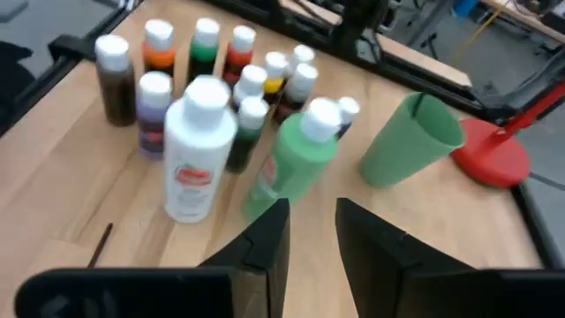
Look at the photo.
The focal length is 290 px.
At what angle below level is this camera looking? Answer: 50°.
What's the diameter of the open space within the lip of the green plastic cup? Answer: 2.9 in.
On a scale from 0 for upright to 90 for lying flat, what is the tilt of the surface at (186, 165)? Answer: 0°.
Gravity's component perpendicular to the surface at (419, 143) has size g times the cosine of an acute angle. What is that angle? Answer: 80°.
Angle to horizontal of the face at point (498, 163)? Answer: 8°.
